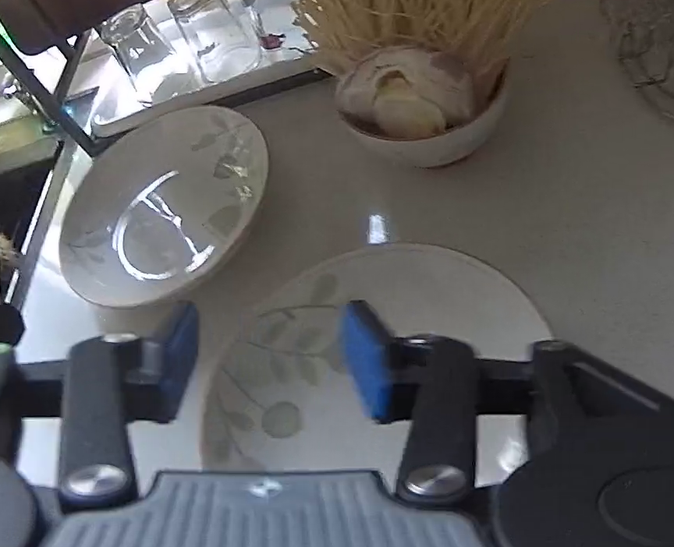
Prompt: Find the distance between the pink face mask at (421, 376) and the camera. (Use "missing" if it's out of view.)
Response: missing

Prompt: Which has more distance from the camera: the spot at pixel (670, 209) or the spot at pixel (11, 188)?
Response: My answer is the spot at pixel (11, 188).

